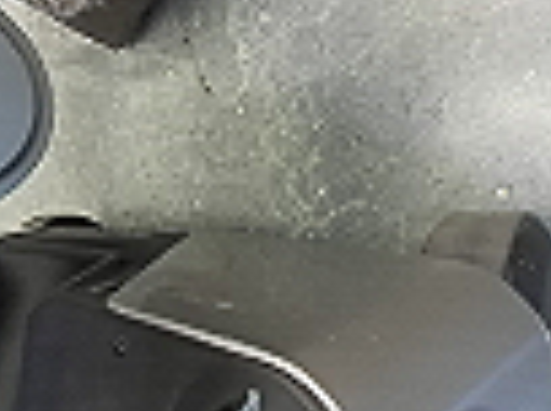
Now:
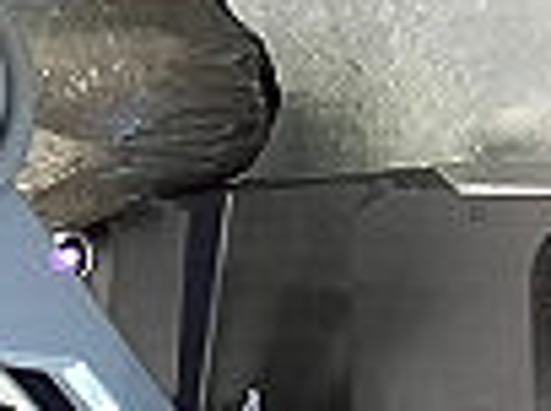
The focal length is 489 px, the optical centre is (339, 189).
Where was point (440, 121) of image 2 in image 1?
[284, 155]
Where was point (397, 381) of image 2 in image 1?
out of view
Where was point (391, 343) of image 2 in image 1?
out of view
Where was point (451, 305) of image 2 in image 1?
out of view
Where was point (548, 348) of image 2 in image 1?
out of view
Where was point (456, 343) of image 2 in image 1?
out of view
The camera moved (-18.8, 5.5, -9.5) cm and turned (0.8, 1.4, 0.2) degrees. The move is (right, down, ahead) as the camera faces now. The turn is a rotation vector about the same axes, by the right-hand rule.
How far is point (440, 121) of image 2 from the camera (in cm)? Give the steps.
In image 1: (284, 155)
Lens distortion: small
With the camera's turn undone = (284, 155) rotated by (-0.8, -1.4, -0.2) degrees = (272, 162)
Shift in x = 272 − 440 = -168 px
Pixels from centre = 272 − 339 = -67 px
Depth = (focal length × move right − pixels from centre × move ahead) ÷ shift = (489 × (-18.8) − (-67) × (-9.5)) ÷ (-168) = (-9193.2 − 636.5) ÷ (-168) = -9829.7 ÷ (-168) = 58.5 cm
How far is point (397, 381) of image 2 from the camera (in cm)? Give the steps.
In image 1: out of view, so can't triangulate
Depth by eye ≈ 31.9 cm
